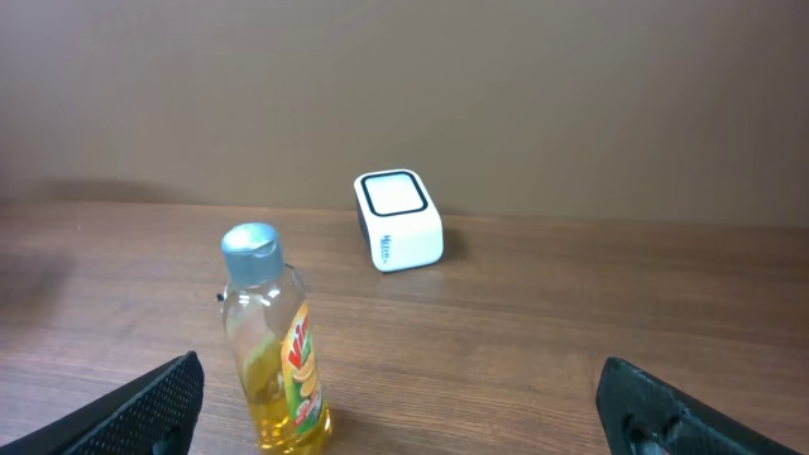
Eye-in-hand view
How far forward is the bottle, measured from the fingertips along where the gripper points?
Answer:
0.115 metres.
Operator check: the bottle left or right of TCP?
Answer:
Left.
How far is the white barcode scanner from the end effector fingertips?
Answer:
0.391 metres.
